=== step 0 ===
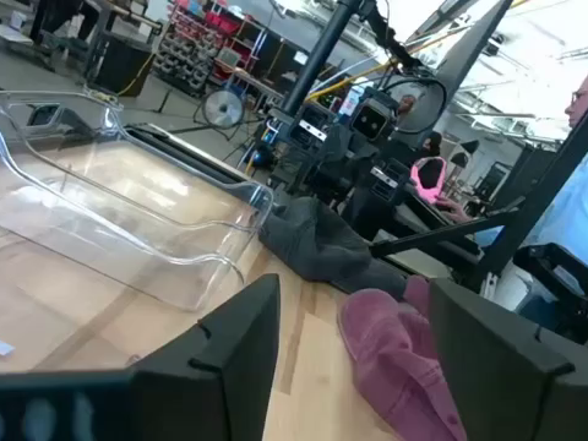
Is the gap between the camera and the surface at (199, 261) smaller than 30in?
Yep.
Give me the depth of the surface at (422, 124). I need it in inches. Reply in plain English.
23.2in from the camera.
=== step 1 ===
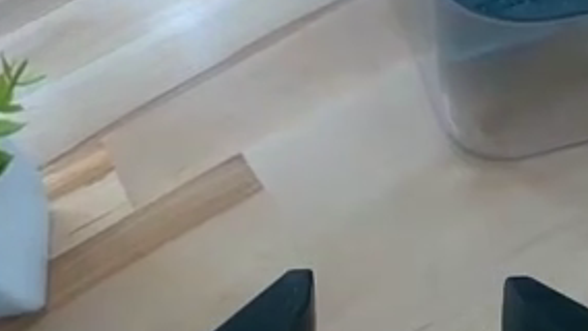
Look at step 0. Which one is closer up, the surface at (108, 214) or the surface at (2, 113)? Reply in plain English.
Going with the surface at (108, 214).
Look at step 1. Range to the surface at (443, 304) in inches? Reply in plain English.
I'd estimate 10.3in.
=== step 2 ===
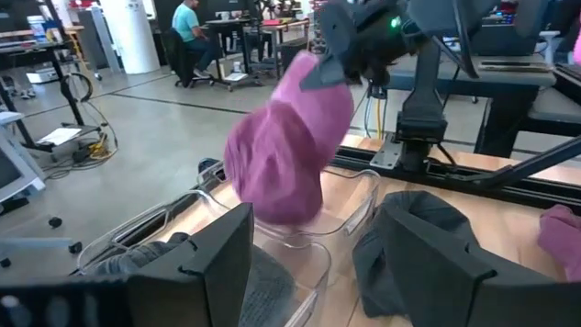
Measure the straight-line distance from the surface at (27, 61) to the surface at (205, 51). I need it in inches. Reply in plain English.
86.9in
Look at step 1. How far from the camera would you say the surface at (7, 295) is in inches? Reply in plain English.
10.3in, roughly.
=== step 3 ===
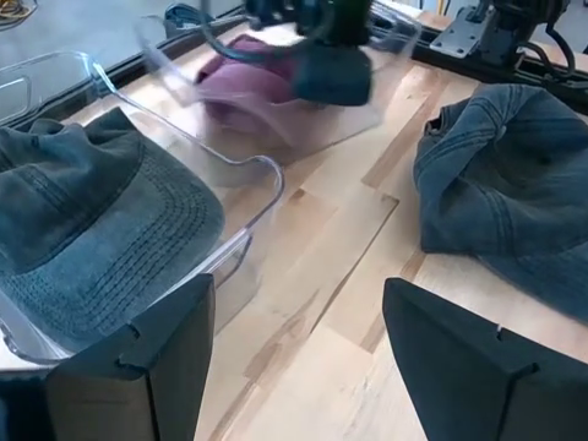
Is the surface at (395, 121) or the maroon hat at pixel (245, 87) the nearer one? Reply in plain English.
Going with the maroon hat at pixel (245, 87).
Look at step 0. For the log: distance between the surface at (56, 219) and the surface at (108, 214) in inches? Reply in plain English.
I'd say 2.0in.
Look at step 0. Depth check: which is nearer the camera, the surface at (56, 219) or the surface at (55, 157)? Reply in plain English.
The nearer one is the surface at (56, 219).
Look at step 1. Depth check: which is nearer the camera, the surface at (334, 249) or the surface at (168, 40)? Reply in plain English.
It's the surface at (334, 249).
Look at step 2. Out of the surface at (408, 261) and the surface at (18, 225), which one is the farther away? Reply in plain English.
The surface at (18, 225) is the more distant one.
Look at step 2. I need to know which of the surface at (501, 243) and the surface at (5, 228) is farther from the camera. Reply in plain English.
It would be the surface at (5, 228).
